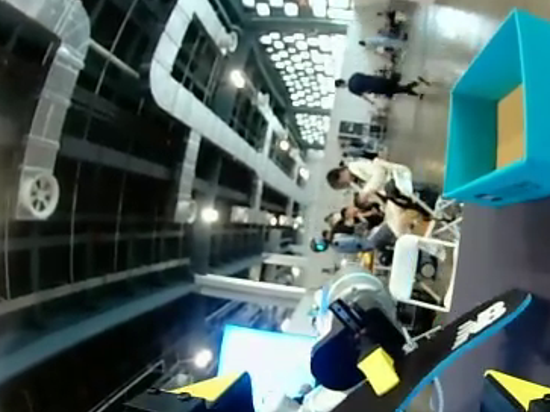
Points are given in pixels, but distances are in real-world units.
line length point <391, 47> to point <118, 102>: 6.06 m
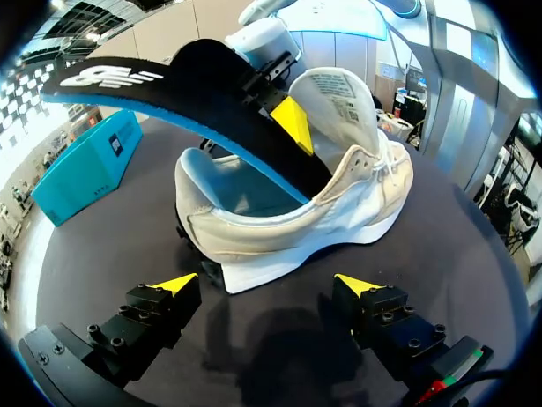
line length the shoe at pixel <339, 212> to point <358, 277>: 0.08 m
